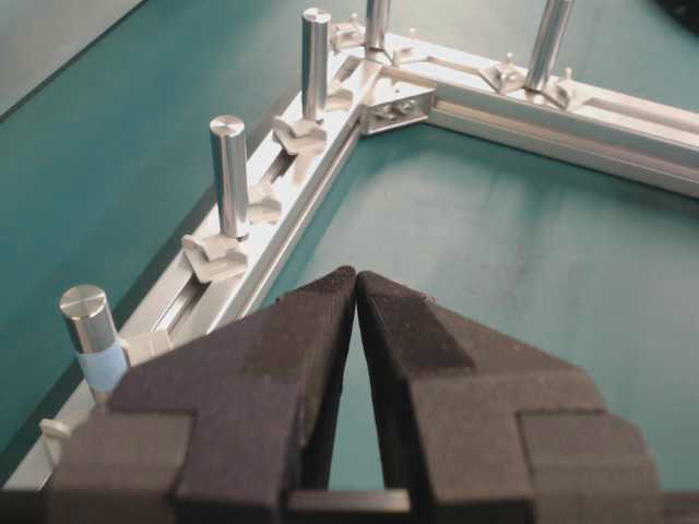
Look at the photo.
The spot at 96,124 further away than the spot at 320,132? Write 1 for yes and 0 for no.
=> 1
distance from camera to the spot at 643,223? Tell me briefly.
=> The spot at 643,223 sits about 33.0cm away.
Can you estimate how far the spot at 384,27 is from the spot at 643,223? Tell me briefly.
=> Looks like 16.5cm.
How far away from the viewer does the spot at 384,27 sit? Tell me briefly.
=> Close to 36.7cm.
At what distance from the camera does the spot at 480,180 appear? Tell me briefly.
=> Roughly 34.2cm.
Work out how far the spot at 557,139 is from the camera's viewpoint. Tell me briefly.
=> Looks like 34.8cm.
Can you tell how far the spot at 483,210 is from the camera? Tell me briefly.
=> Maybe 32.8cm.
